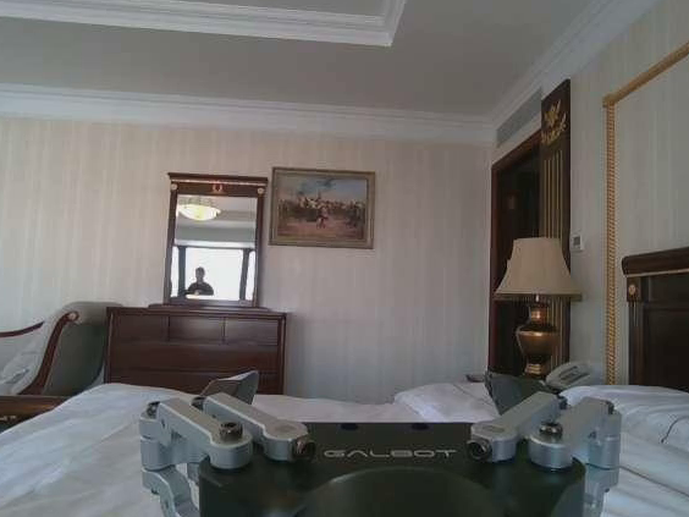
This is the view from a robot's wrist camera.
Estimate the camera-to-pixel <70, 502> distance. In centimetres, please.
72 cm
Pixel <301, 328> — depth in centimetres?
362 cm
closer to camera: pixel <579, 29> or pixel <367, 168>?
pixel <579, 29>
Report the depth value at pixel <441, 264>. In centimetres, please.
374 cm
